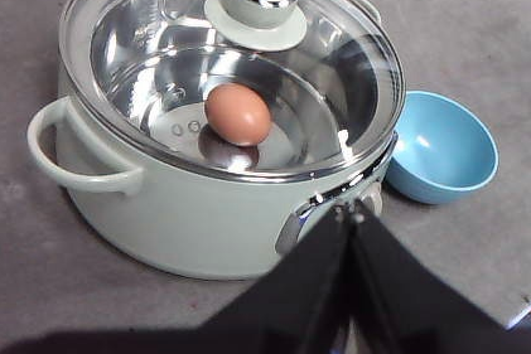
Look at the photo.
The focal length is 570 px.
Input: If a robot told to pick up whichever of the brown egg at (x=237, y=115) or the lid is on the left grabbed the wrong one, which did it grab?
Output: The lid
Input: Which side of the photo, top or bottom, should a crop start from so that the brown egg at (x=237, y=115) disappears before the steamer?
Output: Top
Input: To put the lid at the image centre by turning the camera, should the camera turn left or right?
Output: Right
Input: From the camera's view, which way, left or right, would the gripper need to slide to meet the steamer?
Output: Left
Input: If the gripper slid straight sideways into the steamer, which side of the steamer, as the camera sees it, would take the hit, right or left?
Output: Right
Input: If I rotate the picture 90 degrees clockwise, is the gripper below or above the brown egg at (x=237, y=115)?
Output: Below
